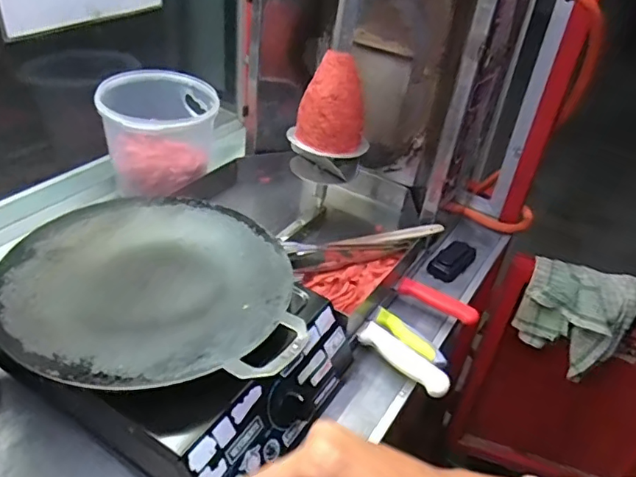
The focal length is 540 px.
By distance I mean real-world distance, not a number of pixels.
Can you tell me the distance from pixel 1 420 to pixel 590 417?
3.840 ft

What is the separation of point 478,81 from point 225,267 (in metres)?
0.449

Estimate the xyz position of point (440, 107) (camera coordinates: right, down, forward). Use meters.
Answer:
(0.208, -0.223, 0.920)

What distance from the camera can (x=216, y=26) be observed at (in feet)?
4.110

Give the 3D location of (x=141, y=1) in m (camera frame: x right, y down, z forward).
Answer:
(-0.304, -0.410, 0.936)

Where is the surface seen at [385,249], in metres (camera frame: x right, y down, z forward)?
(0.109, 0.018, 0.879)

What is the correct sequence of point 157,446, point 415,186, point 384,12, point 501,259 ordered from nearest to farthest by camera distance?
point 157,446, point 384,12, point 415,186, point 501,259

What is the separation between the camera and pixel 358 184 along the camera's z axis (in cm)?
112.4

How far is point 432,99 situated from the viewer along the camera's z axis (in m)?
0.916

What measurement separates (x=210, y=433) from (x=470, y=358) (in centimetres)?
94.1

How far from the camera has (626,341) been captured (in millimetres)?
1125

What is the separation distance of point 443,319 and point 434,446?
72.1 cm

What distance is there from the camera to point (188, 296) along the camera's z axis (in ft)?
2.105

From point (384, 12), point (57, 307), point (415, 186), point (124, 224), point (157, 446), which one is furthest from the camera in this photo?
point (415, 186)

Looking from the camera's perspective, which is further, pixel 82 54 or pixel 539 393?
pixel 539 393

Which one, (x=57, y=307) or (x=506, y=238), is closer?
(x=57, y=307)

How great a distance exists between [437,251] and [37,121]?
2.699ft

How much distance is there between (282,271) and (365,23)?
48.0 cm

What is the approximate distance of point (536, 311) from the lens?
1079mm

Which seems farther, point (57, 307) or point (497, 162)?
point (497, 162)

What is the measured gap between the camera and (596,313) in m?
1.036

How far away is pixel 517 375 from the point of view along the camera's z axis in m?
1.207

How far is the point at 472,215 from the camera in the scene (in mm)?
1087
